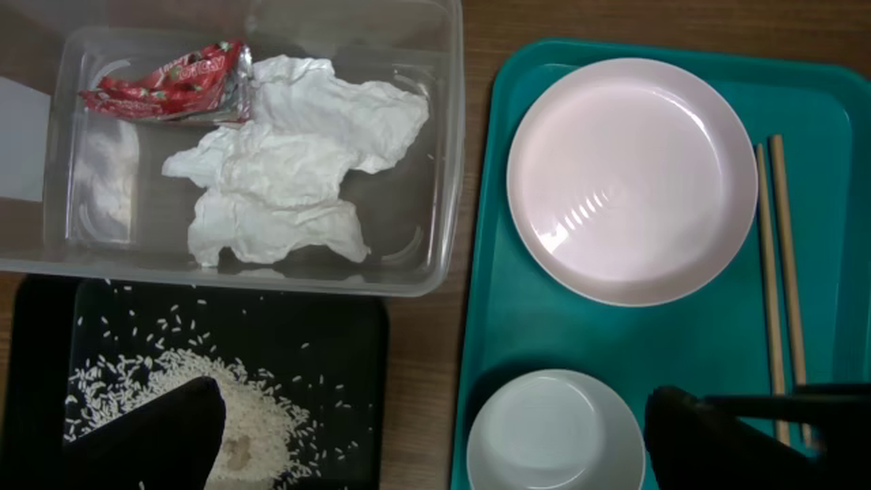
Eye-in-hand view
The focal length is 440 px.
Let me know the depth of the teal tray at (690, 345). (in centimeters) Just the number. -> 34.6
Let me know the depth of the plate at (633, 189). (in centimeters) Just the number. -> 34.7
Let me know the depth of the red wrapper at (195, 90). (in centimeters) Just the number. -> 31.7
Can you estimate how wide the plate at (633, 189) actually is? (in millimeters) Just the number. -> 187
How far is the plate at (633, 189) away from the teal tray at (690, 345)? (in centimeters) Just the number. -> 13.0
